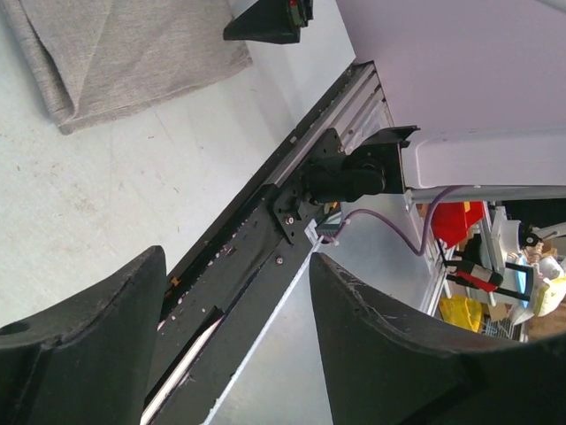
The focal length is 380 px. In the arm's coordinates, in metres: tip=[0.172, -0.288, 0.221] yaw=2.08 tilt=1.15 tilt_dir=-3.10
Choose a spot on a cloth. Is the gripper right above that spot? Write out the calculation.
Cloth: pixel (122, 53)
Where the gripper would land: (47, 251)
Gap right in the image ≈ 0.058 m
Gap up in the image ≈ 0.180 m
Image right, in the arm's axes = (cos(yaw), sin(yaw)) = (cos(2.08), sin(2.08)) = (-0.487, 0.873)
Image up, in the arm's axes = (-sin(yaw), cos(yaw)) = (-0.873, -0.487)
Move = gap right × image right + gap up × image up = 0.058 × (-0.487, 0.873) + 0.180 × (-0.873, -0.487) = (-0.185, -0.037) m
New position = tip + move = (0.172, -0.288) + (-0.185, -0.037) = (-0.013, -0.325) m
Distance to move = √((-0.185)² + (-0.037)²) = 0.189 m
Lined up (within 0.02 m)? 0.189 ≥ 0.02, so no
